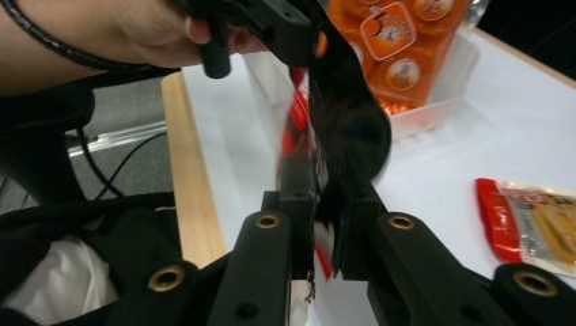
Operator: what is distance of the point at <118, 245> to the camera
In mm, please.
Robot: 323mm
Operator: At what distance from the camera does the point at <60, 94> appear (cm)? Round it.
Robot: 38cm
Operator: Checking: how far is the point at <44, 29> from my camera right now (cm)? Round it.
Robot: 24cm
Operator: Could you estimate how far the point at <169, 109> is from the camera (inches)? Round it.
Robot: 18in
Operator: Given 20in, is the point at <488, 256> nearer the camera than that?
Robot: yes
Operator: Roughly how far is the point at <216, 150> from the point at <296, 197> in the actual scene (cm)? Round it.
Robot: 29cm
